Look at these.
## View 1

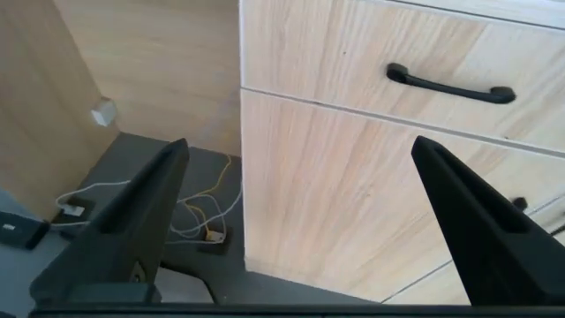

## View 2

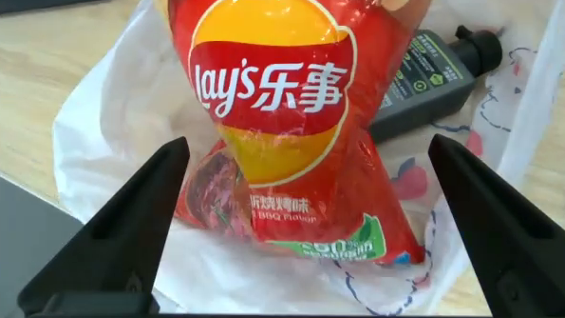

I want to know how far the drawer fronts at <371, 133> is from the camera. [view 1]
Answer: 349 mm.
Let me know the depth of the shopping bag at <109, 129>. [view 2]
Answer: 162 mm.
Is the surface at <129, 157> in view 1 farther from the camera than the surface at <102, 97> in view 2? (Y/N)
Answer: Y.
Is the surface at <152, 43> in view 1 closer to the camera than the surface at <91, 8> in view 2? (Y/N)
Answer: N.
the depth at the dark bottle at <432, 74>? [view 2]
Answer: 209 mm.
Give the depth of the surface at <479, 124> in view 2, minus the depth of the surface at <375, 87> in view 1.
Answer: -70 mm.
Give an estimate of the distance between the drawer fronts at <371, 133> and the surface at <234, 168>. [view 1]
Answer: 999 mm.
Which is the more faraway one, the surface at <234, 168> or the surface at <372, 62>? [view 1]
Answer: The surface at <234, 168>.
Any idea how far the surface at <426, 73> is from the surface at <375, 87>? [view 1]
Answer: 48 mm.
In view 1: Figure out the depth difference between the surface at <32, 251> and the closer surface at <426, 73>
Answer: 763 mm.
